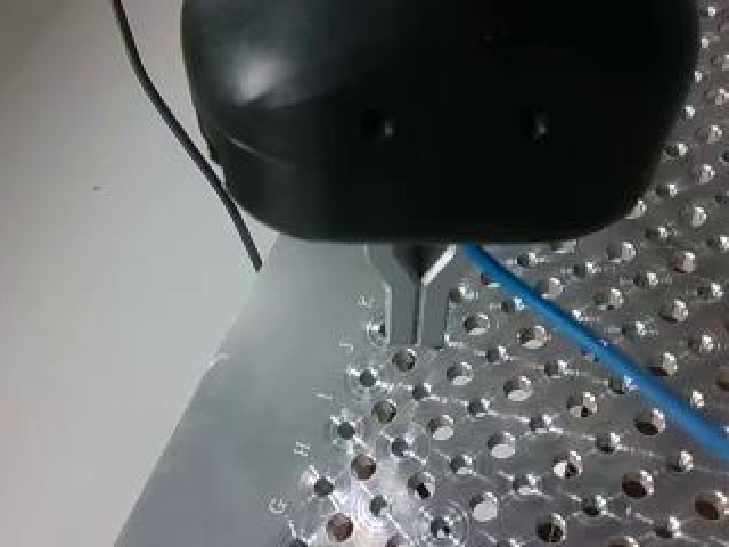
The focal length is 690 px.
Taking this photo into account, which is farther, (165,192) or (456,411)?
(165,192)

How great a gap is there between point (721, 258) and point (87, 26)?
1733 millimetres

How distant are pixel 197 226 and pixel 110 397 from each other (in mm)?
329

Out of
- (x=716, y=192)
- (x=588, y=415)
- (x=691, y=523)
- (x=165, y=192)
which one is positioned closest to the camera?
(x=691, y=523)

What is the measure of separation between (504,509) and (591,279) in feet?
0.28

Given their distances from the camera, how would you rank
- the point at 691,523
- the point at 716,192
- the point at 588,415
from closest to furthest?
1. the point at 691,523
2. the point at 588,415
3. the point at 716,192

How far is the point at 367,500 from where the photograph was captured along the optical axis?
0.716 ft

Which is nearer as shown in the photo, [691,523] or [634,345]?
[691,523]

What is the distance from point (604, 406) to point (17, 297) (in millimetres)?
1228

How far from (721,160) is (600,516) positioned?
141 millimetres

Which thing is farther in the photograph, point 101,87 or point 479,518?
point 101,87

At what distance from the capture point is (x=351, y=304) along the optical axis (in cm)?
26.1

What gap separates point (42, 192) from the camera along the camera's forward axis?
1379 mm

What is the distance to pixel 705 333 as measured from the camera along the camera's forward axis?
0.22 metres

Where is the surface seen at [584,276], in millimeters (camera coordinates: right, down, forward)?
(78, 1, 244)

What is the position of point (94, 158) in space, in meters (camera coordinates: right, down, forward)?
(-0.541, -0.230, 1.400)

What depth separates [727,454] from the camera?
0.20 meters

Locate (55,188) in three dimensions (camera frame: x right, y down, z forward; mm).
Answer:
(-609, -168, 1378)

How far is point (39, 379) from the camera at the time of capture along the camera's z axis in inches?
43.93

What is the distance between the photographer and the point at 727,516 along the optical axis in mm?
192

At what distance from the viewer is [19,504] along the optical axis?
993mm

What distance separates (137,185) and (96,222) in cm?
10.2

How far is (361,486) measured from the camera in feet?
0.73
